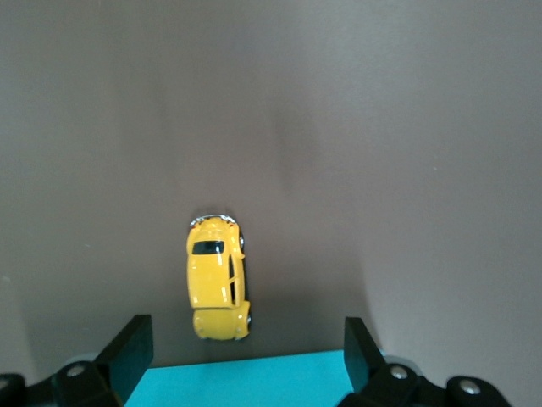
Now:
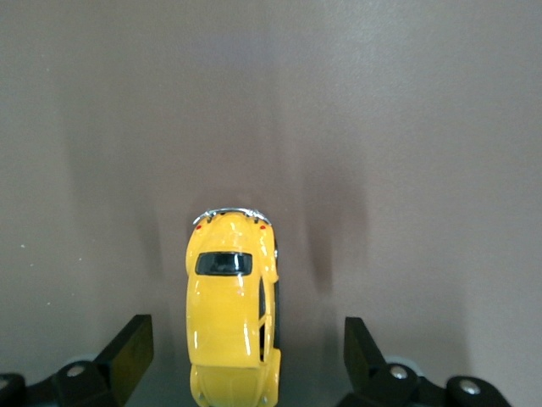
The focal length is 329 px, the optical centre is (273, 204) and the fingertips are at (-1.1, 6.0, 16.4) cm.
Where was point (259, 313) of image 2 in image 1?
[229, 275]
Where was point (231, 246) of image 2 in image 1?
[213, 237]
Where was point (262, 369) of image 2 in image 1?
[234, 310]
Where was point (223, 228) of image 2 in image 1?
[208, 227]
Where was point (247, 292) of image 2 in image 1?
[222, 264]
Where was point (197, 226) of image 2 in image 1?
[193, 227]
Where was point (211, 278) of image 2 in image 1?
[201, 256]
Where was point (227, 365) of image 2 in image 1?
[212, 304]
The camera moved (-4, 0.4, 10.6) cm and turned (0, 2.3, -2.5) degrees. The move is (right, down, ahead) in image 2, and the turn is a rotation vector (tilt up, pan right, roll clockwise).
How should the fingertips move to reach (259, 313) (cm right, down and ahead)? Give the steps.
In image 1: (229, 275)
Lens distortion: small
Without the rotation = (229, 275) rotated by (0, -2.3, 2.5) degrees = (212, 273)
Parallax in x = 212 − 259 = -47 px
Pixels from centre = 212 − 273 = -61 px
Depth = (focal length × move right − pixels from centre × move ahead) ÷ parallax = (329 × (-4) − (-61) × 10.6) ÷ (-47) = (-1316 − (-646.6)) ÷ (-47) = -669.4 ÷ (-47) = 14.2 cm
Right of the camera = (x − centre x) × depth ÷ focal length = (259 − 273) × 14.2 ÷ 329 = -0.6 cm
Down from the camera = (y − centre y) × depth ÷ focal length = (313 − 204) × 14.2 ÷ 329 = 4.7 cm
Offset = (right, down, depth) − fingertips = (-0.6, 4.7, 14.2) − (-1.1, 6.0, 16.4) = (0.5, -1.3, -2.2) cm
Between the fingers? maybe
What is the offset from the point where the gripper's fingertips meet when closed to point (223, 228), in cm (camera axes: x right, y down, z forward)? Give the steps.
In image 1: (208, 227)
Lens distortion: small
Without the rotation = (208, 227) rotated by (0, -2.3, 2.5) degrees = (193, 224)
Parallax in x = 193 − 223 = -30 px
Pixels from centre = 193 − 273 = -80 px
Depth = (focal length × move right − pixels from centre × move ahead) ÷ parallax = (329 × (-4) − (-80) × 10.6) ÷ (-30) = (-1316 − (-848)) ÷ (-30) = -468 ÷ (-30) = 15.6 cm
Right of the camera = (x − centre x) × depth ÷ focal length = (223 − 273) × 15.6 ÷ 329 = -2.4 cm
Down from the camera = (y − centre y) × depth ÷ focal length = (228 − 204) × 15.6 ÷ 329 = 1.1 cm
Offset = (right, down, depth) − fingertips = (-2.4, 1.1, 15.6) − (-1.1, 6.0, 16.4) = (-1.3, -4.9, -0.8) cm
Between the fingers? no
